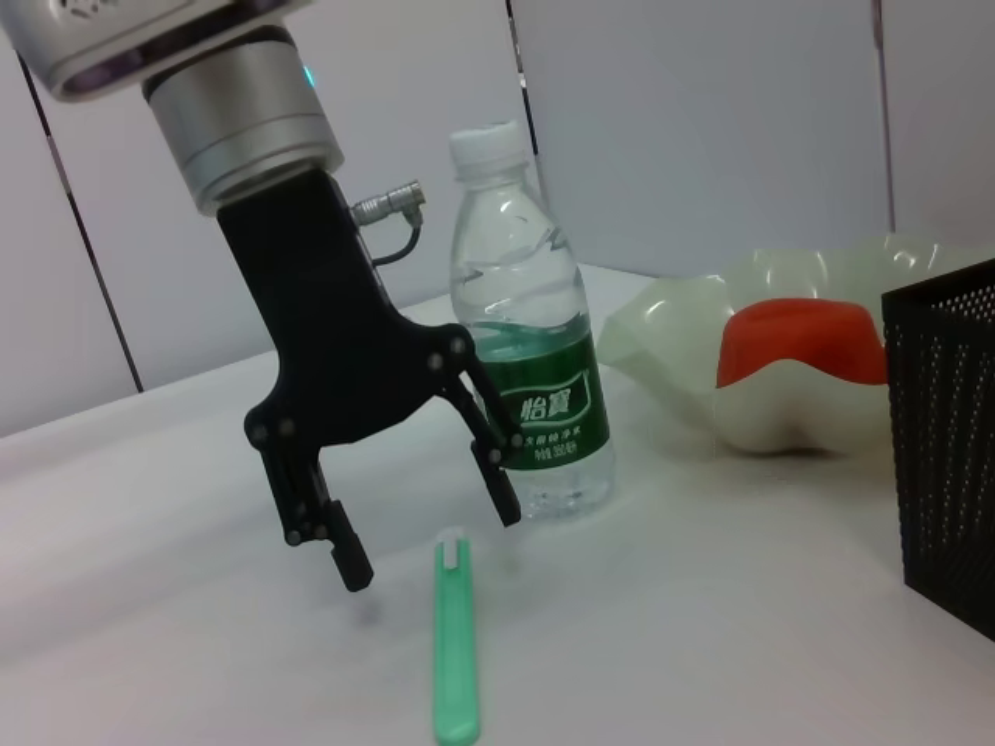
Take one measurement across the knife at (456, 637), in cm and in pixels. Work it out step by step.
True size ≈ 1.6 cm
Edge pixels: (432, 637), (474, 637)
Size in the image = 474 - 432 = 42 px
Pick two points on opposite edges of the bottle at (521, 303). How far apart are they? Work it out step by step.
True size ≈ 17.9 cm
Edge pixels: (464, 131), (590, 510)
Size in the image = √((590 - 464)² + (510 - 131)²) = 399 px
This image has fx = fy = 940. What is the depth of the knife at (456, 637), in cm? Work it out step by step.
Depth = focal length · true size / size in the image = 940 · 1.6 / 42 = 35.8 cm
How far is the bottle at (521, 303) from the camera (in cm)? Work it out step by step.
Depth = focal length · true size / size in the image = 940 · 17.9 / 399 = 42.2 cm
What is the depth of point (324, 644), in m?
0.38
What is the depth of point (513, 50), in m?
0.86
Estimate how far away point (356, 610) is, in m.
0.40
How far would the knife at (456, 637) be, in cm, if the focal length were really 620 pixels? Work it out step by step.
Depth = focal length · true size / size in the image = 620 · 1.6 / 42 = 23.6 cm
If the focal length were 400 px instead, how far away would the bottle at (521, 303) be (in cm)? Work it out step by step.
Depth = focal length · true size / size in the image = 400 · 17.9 / 399 = 17.9 cm
